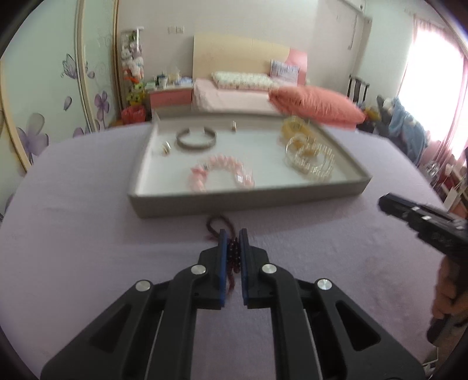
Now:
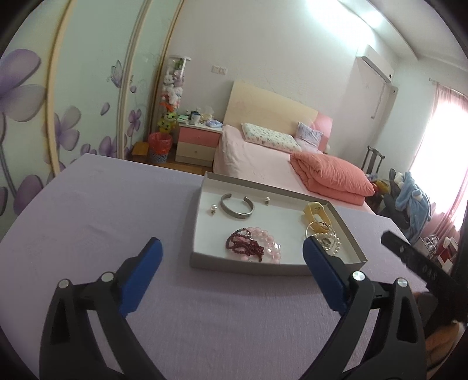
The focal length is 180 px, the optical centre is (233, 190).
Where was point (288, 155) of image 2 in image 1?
[266, 94]
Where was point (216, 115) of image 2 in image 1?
[183, 72]
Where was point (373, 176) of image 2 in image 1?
[361, 104]
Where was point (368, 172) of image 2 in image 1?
[355, 100]
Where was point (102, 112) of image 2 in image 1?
[65, 107]
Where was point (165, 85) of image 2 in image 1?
[124, 60]
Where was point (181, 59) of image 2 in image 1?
[134, 31]
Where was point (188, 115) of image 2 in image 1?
[155, 81]
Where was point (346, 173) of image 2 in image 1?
[331, 101]
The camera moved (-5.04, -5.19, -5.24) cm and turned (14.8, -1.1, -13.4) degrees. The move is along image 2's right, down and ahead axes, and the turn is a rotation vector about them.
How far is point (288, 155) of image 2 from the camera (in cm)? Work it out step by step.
Same point in image 1: (266, 94)
Lens distortion: too large to triangulate
Depth by eye ≈ 179.9 cm
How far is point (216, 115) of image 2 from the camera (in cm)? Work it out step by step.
Same point in image 1: (183, 72)
Lens distortion: too large to triangulate
Depth by eye ≈ 205.5 cm
